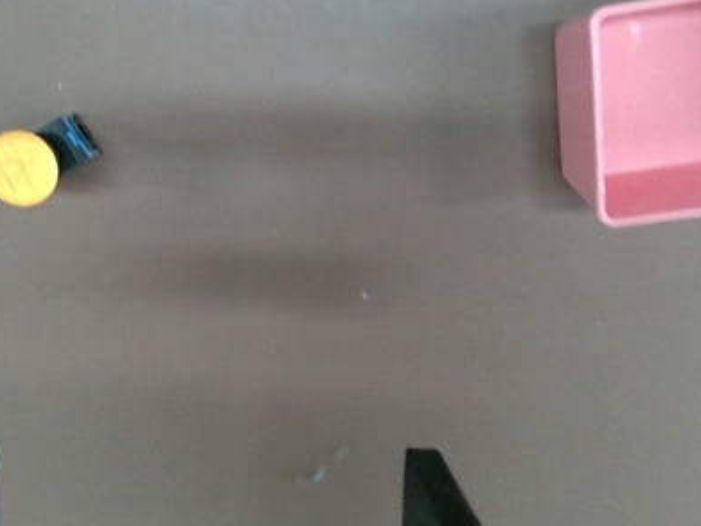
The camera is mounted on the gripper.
Q: With respect to the gripper, is the pink box near [698, 103] located on the left or on the right? Answer in JSON.
A: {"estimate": "right"}
Q: Would the hand remain short of the pink box near [698, 103] following a 14 inches forward move along its axis? Answer in JSON.
A: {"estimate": false}
Q: Please report the distance between the fingertips and the yellow button near [20, 167]. Give it in inches. Answer in JSON.
A: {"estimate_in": 9.1}
